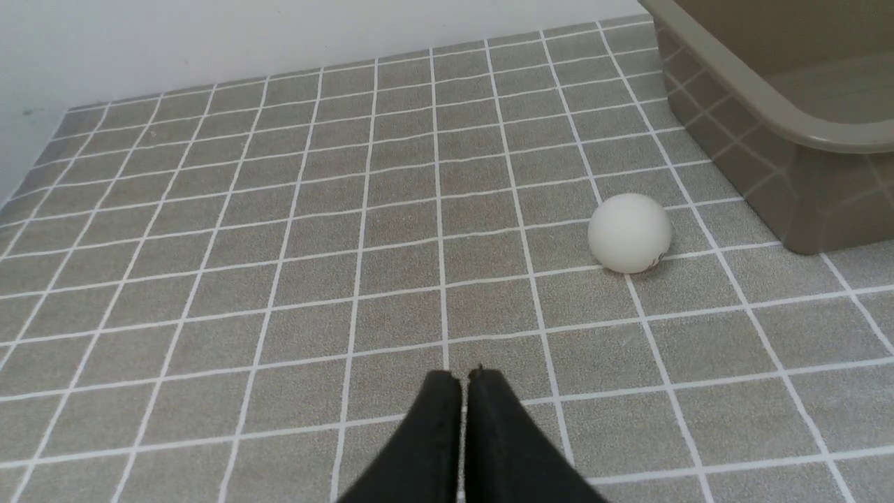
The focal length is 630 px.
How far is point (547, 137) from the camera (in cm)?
43.0
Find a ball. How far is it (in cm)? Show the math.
Pixel: (628, 232)
Opposite edges: (588, 233), (671, 233)
Size in pixels = 671 - 588 = 83 px
Physical size ~ 3.9 cm
Distance = focal length * physical size / size in pixels = 630 * 3.9 / 83 = 29.6 cm
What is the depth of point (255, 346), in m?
0.32
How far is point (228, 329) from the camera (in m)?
0.34
